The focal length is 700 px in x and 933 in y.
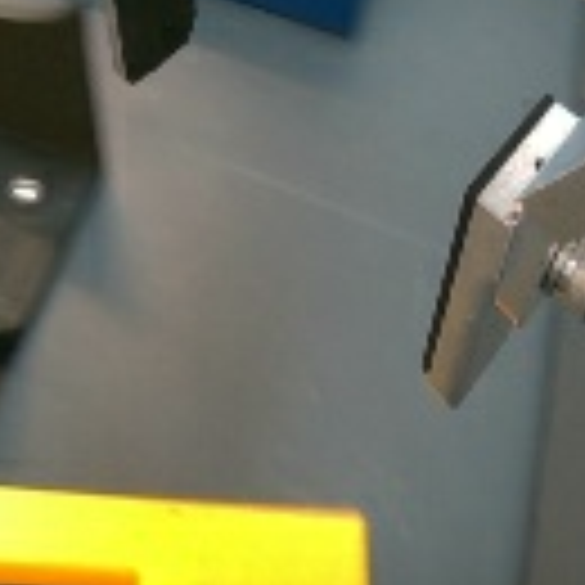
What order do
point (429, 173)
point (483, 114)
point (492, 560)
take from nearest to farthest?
1. point (492, 560)
2. point (429, 173)
3. point (483, 114)

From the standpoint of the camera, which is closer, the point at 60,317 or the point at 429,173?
the point at 60,317

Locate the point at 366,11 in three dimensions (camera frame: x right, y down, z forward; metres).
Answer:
(0.041, -0.117, 0.395)

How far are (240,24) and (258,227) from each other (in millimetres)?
107

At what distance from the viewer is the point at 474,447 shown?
27.9cm

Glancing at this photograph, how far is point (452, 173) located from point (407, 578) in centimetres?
15.6

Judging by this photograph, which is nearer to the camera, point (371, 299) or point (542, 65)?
point (371, 299)

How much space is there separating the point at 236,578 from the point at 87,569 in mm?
48

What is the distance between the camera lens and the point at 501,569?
0.848 feet

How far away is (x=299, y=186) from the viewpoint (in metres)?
0.332

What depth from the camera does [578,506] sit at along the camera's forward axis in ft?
0.826

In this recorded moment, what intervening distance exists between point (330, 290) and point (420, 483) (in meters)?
0.074

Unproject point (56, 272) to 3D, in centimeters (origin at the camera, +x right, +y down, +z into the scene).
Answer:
(-10.2, -0.7, 29.7)

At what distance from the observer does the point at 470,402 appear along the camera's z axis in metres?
0.288

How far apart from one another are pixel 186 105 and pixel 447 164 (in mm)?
130

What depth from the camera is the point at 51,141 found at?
31.5 centimetres

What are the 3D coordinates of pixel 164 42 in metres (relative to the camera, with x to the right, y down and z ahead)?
(-0.029, -0.042, 0.157)

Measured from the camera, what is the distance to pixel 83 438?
0.868 feet

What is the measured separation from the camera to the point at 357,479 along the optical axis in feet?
0.881

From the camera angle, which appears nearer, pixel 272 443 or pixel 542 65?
pixel 272 443

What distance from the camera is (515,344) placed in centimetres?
30.3

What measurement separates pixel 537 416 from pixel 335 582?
0.357 feet

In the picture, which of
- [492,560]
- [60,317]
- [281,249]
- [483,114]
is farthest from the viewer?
[483,114]
